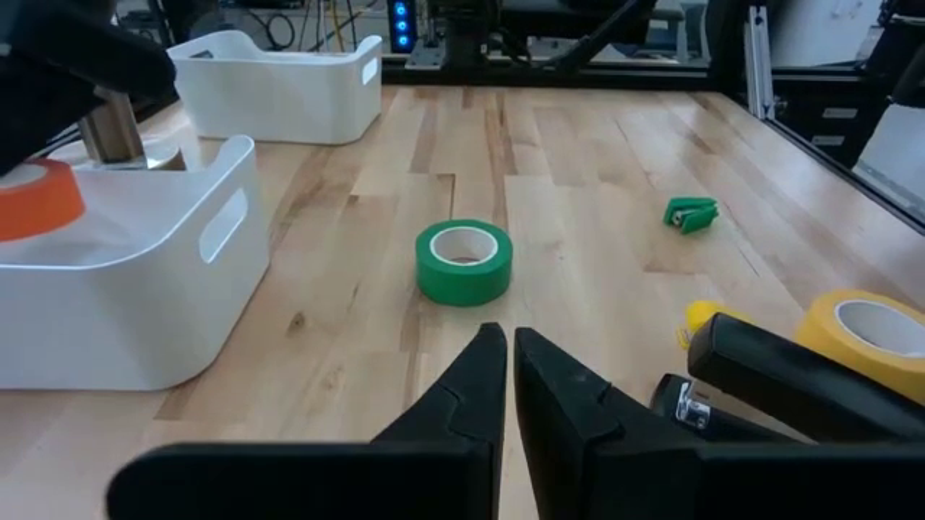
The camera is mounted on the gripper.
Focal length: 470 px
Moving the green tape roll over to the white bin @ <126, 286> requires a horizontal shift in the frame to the left.
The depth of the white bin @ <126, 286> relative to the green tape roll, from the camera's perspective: closer.
